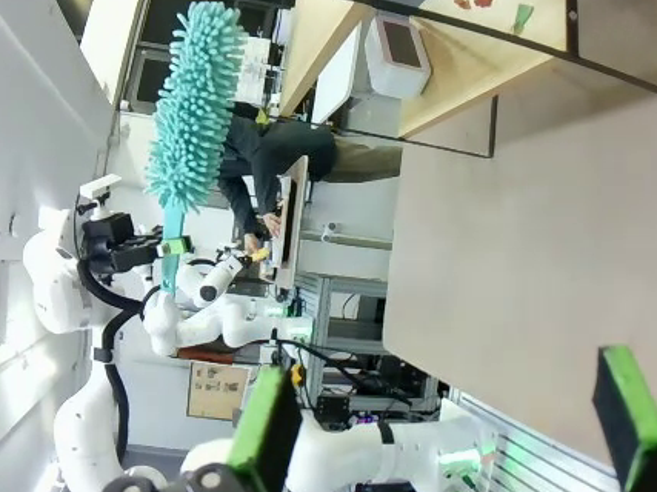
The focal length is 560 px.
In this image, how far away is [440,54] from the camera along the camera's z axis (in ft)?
2.154

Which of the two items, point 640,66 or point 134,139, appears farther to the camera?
point 134,139

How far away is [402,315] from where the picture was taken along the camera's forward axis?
3.983 ft

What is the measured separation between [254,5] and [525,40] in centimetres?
600.9

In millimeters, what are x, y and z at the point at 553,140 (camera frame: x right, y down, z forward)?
(300, -139, 697)

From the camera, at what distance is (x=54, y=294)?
766mm

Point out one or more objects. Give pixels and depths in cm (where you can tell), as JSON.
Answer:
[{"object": "shelf", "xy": [502, 16]}, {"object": "duster", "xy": [188, 105], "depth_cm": 66.5}]

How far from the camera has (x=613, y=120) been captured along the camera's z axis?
1.856ft

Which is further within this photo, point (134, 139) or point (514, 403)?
point (134, 139)

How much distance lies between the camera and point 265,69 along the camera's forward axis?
5.371 metres

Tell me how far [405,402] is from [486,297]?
1.681 metres

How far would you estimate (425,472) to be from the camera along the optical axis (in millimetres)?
960

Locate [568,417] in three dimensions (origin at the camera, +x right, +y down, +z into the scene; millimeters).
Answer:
(273, 202, 585)

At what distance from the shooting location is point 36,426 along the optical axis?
386.2cm

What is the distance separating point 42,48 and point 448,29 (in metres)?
3.668

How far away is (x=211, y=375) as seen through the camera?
120.57 inches

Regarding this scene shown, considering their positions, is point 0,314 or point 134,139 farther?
point 134,139

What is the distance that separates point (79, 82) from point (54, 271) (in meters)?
4.302
